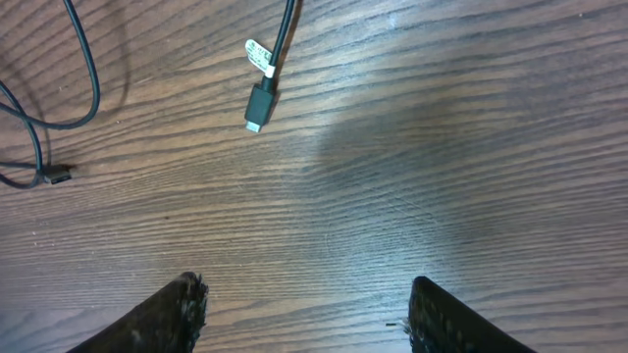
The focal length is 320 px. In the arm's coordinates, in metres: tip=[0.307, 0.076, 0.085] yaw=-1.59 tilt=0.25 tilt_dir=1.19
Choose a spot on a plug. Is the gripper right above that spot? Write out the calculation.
Plug: at (262, 93)
Spot straight below the gripper: (350, 182)
Error right in the picture ~ -0.047 m
Error up in the picture ~ 0.049 m
Picture right, in the arm's axes = (cos(yaw), sin(yaw)) = (cos(-1.59), sin(-1.59)) = (-0.019, -1.000)
Picture up, in the arm's axes = (-sin(yaw), cos(yaw)) = (1.000, -0.019)
Move = error right * picture right + error up * picture up = -0.047 * (-0.019, -1.000) + 0.049 * (1.000, -0.019) = (0.050, 0.046) m
Target = tip + move = (0.307, 0.076) + (0.050, 0.046) = (0.357, 0.122) m
Length of the move = sqrt(0.050**2 + 0.046**2) = 0.068 m
Lined up (within 0.02 m)? 0.068 >= 0.02, so no
